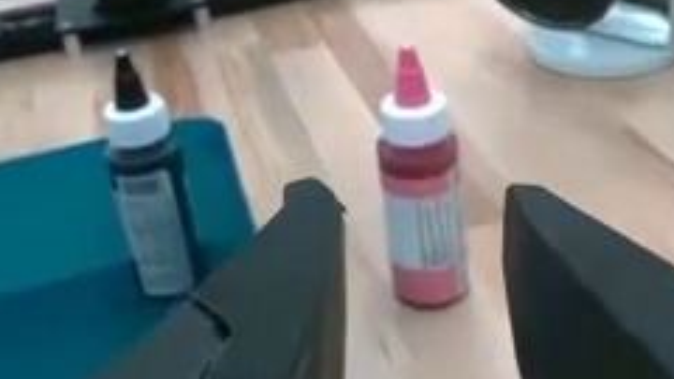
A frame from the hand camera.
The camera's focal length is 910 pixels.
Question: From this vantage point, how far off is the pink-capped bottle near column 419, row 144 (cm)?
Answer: 37.1 centimeters

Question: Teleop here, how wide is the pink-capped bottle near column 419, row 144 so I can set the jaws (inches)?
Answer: 1.2 inches

